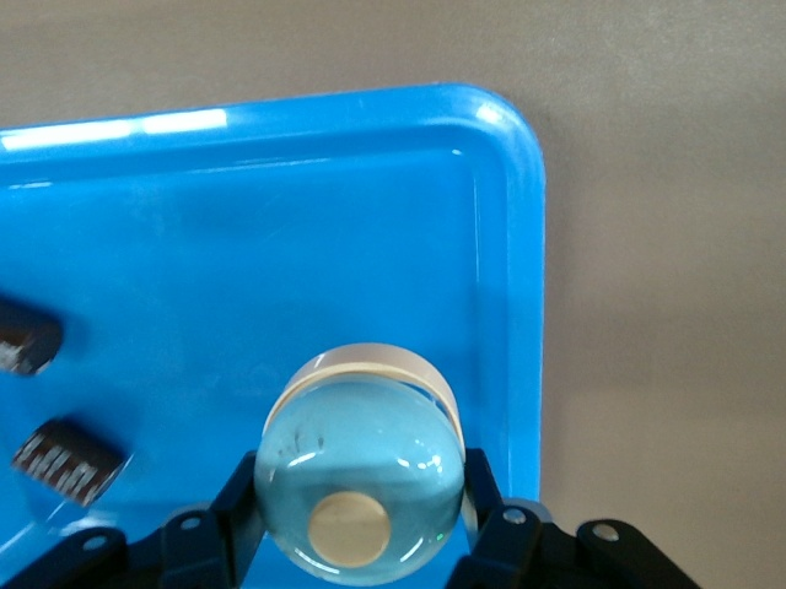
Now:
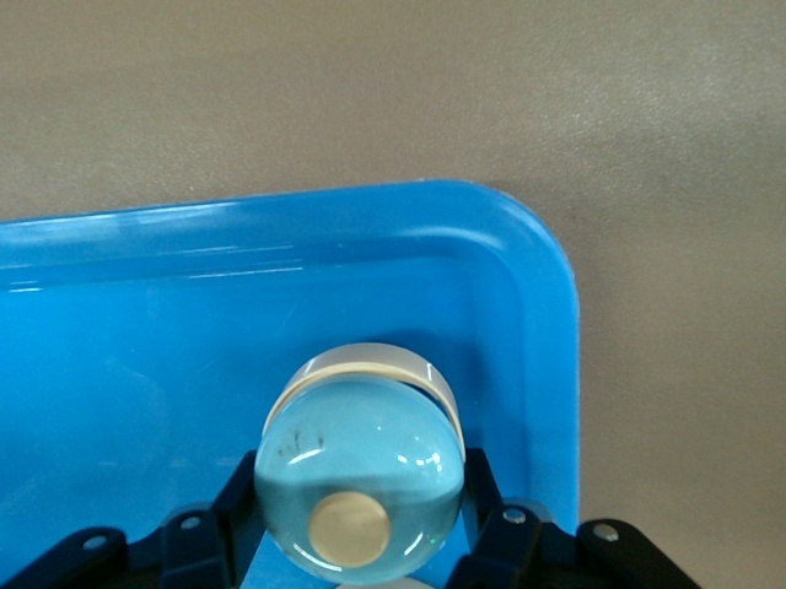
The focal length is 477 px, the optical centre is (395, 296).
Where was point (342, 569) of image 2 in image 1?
moved
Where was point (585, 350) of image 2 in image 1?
[554, 224]
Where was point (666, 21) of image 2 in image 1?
out of view
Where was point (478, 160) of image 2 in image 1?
[477, 74]
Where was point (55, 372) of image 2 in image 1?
[151, 243]
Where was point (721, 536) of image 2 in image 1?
[651, 370]
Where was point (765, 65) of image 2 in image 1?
[694, 0]
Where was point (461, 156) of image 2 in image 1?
[464, 71]
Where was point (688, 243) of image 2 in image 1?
[633, 140]
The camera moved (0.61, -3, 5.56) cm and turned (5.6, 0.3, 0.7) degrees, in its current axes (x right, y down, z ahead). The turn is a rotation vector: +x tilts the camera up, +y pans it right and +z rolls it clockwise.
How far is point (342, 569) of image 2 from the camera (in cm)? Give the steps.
In image 1: it moved, so can't triangulate
Estimated depth ≈ 11.5 cm
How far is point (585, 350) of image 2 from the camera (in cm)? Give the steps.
In image 1: (554, 224)
Lens distortion: small
Without the rotation = (554, 224) rotated by (-5.6, -0.3, -0.7) degrees = (549, 269)
Disparity in y = 269 − 350 = -81 px
Pixels from centre = 269 − 296 = -27 px
Depth = (focal length × move down − pixels from centre × move ahead) ÷ disparity = (477 × (-3) − (-27) × 5.56) ÷ (-81) = (-1431 − (-150.12)) ÷ (-81) = -1280.88 ÷ (-81) = 15.8 cm
